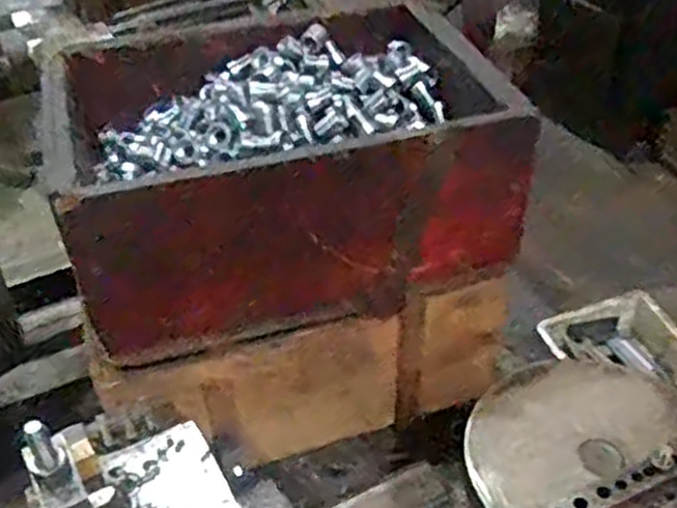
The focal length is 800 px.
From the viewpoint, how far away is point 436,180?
60.2 centimetres

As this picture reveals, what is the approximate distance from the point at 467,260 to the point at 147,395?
27.6 cm

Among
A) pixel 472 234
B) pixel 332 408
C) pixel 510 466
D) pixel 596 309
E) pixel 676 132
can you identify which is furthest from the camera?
pixel 676 132

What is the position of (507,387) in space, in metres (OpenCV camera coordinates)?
(0.129, 0.102, 0.606)

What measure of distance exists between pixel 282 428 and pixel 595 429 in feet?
0.861

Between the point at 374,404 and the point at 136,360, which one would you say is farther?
the point at 374,404

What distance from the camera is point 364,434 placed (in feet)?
2.410

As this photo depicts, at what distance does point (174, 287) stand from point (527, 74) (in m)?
2.239

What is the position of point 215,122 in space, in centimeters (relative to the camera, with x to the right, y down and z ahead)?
(-9.9, -10.5, 64.8)

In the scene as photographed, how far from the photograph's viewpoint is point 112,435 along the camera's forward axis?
54.7 cm

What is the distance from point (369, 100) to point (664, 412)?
0.342 metres

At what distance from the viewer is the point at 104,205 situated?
0.523 meters

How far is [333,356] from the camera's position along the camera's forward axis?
0.671 m

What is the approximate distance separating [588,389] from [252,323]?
265mm

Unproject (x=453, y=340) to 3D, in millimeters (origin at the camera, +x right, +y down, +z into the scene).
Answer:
(102, 77, 708)

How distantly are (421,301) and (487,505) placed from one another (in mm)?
191

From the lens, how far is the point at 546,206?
2.342m

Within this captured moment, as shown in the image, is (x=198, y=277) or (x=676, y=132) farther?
(x=676, y=132)

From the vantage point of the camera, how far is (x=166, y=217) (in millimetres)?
544

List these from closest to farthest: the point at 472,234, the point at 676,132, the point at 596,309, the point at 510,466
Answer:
1. the point at 510,466
2. the point at 472,234
3. the point at 596,309
4. the point at 676,132

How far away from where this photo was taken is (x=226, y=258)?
58.5 centimetres

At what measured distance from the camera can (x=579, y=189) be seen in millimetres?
2258
